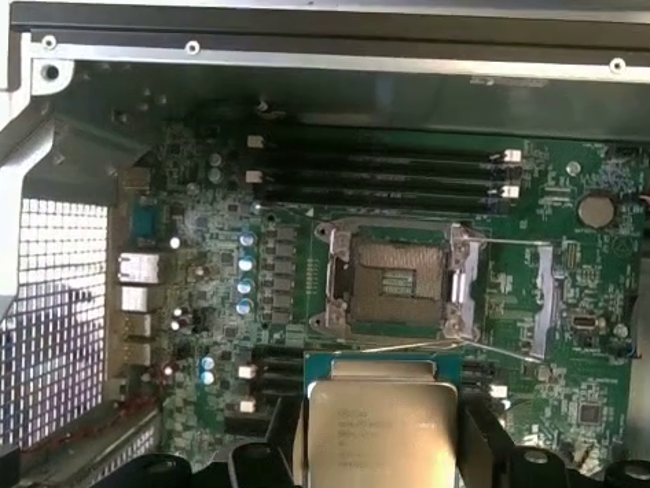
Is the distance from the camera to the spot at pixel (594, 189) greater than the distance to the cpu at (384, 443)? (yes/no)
Yes
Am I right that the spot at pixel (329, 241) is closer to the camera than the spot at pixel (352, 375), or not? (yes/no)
No
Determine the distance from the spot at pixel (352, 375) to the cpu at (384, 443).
0.8 inches
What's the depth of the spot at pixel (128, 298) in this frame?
12.4 inches
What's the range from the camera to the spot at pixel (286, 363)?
13.0 inches
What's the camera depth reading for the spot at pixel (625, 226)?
12.5 inches
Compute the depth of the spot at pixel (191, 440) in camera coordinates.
13.5 inches
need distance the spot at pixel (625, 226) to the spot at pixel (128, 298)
11.7 inches
